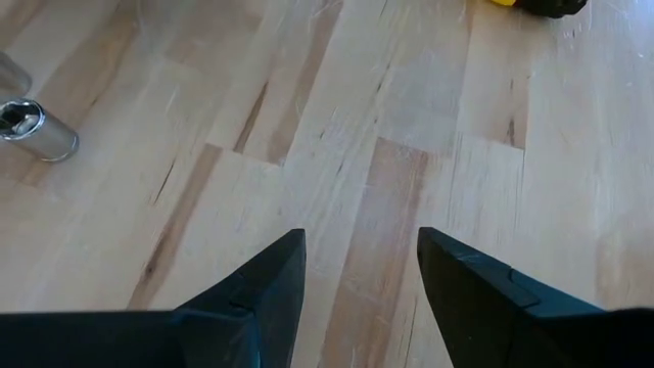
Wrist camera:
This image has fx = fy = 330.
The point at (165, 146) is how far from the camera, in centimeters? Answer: I'd estimate 17.0 centimeters.
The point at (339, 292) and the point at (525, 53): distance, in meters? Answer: approx 0.200 meters
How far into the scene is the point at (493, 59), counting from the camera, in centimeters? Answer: The depth is 21.6 centimeters.
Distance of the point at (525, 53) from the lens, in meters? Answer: Its depth is about 0.221 meters.
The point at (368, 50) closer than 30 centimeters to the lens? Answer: Yes
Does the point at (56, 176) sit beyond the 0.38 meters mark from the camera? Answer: No
